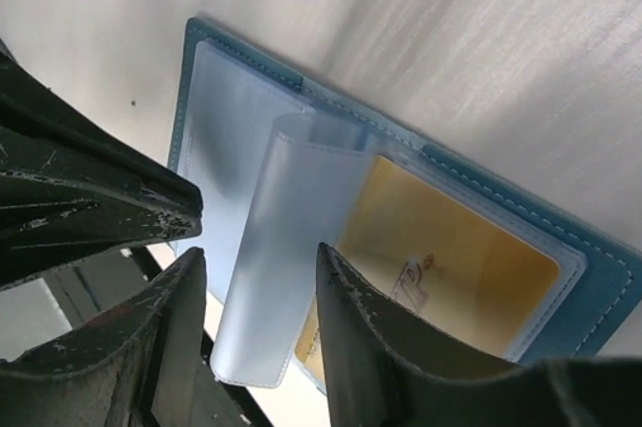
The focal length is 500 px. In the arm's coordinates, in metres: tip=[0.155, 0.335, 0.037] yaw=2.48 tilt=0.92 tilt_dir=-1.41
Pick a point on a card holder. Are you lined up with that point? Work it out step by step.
Card holder: pixel (278, 150)
Where the gripper would land if lowered straight down: (271, 252)
Error right in the image ~ 0.003 m
Error up in the image ~ 0.033 m
Image right, in the arm's axes = (cos(yaw), sin(yaw)) = (cos(2.48), sin(2.48)) = (-0.789, 0.614)
Image up, in the arm's axes = (-sin(yaw), cos(yaw)) = (-0.614, -0.789)
Move = error right * image right + error up * image up = 0.003 * (-0.789, 0.614) + 0.033 * (-0.614, -0.789) = (-0.023, -0.024) m
Goal = tip + move = (0.155, 0.335) + (-0.023, -0.024) = (0.132, 0.311) m
Distance to move = sqrt((-0.023)**2 + (-0.024)**2) = 0.033 m
Lined up (within 0.02 m)? 0.033 >= 0.02, so no
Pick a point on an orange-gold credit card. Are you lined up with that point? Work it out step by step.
Orange-gold credit card: pixel (469, 277)
Where the gripper would land if lowered straight down: (271, 252)
Error right in the image ~ 0.053 m
Error up in the image ~ 0.005 m (measured parallel to the ground, though from here the point appears below the landing spot)
Image right, in the arm's axes = (cos(yaw), sin(yaw)) = (cos(2.48), sin(2.48)) = (-0.789, 0.614)
Image up, in the arm's axes = (-sin(yaw), cos(yaw)) = (-0.614, -0.789)
Move = error right * image right + error up * image up = 0.053 * (-0.789, 0.614) + 0.005 * (-0.614, -0.789) = (-0.045, 0.029) m
Goal = tip + move = (0.155, 0.335) + (-0.045, 0.029) = (0.110, 0.364) m
Distance to move = sqrt((-0.045)**2 + 0.029**2) = 0.054 m
Lined up (within 0.02 m)? 0.054 >= 0.02, so no
